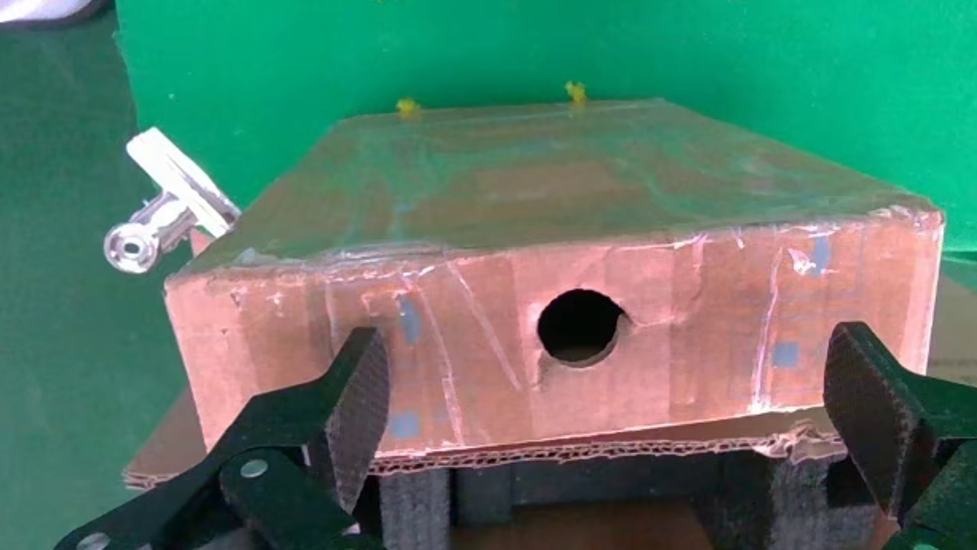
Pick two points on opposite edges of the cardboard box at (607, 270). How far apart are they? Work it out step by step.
Real size: about 16.7 cm
Endpoints: (168, 306), (938, 243)
Size in the image = sqrt((938 - 168)^2 + (306 - 243)^2) = 773 px
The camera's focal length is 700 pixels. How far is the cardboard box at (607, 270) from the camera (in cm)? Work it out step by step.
Depth = focal length * real size / size in the image = 700 * 16.7 / 773 = 15.1 cm
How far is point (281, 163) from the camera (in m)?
0.36
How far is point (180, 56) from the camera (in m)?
0.34
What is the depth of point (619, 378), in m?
0.16
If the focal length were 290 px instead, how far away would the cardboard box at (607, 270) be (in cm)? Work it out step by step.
Depth = focal length * real size / size in the image = 290 * 16.7 / 773 = 6.3 cm
